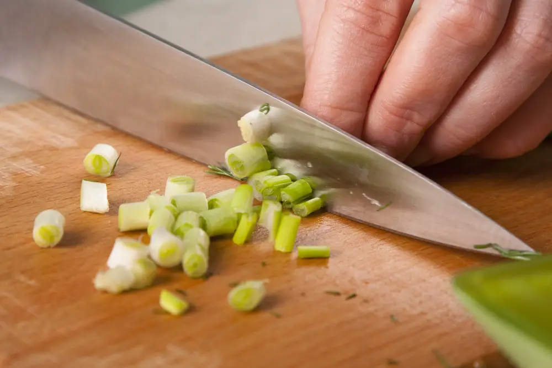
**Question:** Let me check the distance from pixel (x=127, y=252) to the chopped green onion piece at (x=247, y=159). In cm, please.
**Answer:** Pixel (x=127, y=252) and the chopped green onion piece at (x=247, y=159) sit about 5.2 centimetres from each other.

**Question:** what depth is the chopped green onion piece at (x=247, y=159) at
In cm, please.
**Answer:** The chopped green onion piece at (x=247, y=159) appears at a camera distance of 27.9 centimetres.

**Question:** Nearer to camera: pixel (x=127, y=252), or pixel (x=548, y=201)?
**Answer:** Of pixel (x=127, y=252) and pixel (x=548, y=201), the one in front from the camera's view is pixel (x=127, y=252).

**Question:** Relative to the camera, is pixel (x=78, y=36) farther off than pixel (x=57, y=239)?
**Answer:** Yep

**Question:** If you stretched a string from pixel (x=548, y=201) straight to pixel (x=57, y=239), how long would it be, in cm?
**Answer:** The direct distance between pixel (x=548, y=201) and pixel (x=57, y=239) works out to 13.7 centimetres.

